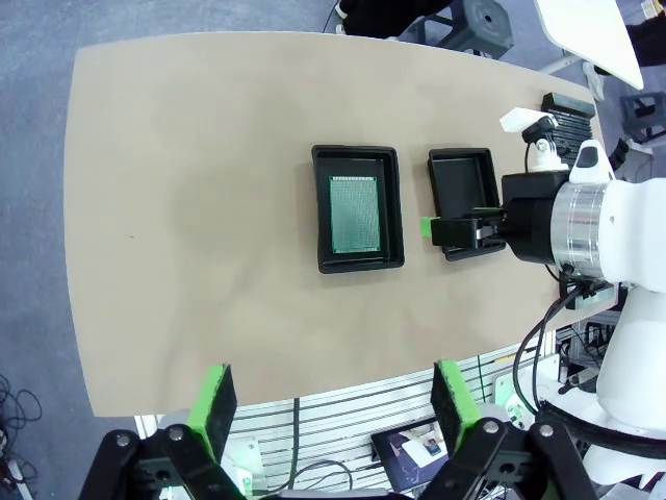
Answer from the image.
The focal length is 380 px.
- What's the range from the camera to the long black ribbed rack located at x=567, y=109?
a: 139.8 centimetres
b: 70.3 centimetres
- b
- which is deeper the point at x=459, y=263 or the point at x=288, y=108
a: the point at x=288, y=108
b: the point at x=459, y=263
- b
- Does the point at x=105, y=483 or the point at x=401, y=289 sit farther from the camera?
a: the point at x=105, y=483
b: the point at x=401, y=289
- b
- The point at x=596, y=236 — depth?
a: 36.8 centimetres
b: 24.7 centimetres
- b
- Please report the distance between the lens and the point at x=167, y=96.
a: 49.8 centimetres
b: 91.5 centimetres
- a
